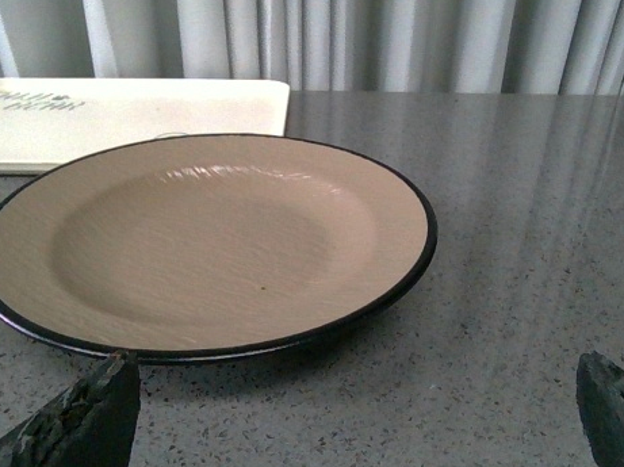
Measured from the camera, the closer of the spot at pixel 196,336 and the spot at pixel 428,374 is the spot at pixel 196,336.
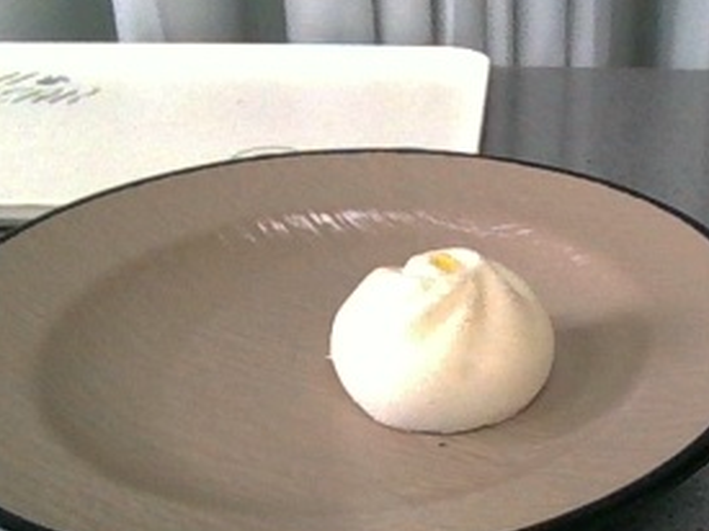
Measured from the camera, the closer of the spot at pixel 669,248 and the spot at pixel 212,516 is the spot at pixel 212,516.
